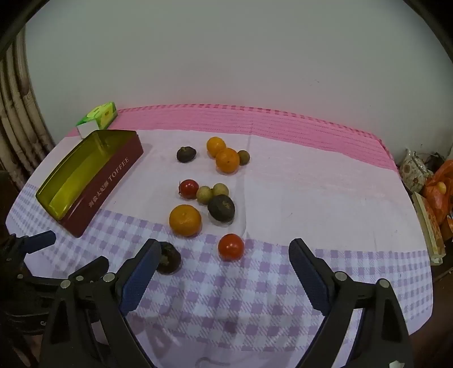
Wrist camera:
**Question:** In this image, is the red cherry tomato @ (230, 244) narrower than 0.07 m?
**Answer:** yes

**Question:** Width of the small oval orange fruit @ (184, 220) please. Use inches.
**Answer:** 1.6 in

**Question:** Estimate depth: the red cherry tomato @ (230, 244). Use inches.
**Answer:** 7.5 in

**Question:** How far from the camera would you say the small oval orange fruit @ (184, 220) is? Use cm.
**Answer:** 20.5 cm

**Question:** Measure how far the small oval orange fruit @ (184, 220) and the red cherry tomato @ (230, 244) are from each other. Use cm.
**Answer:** 6.2 cm

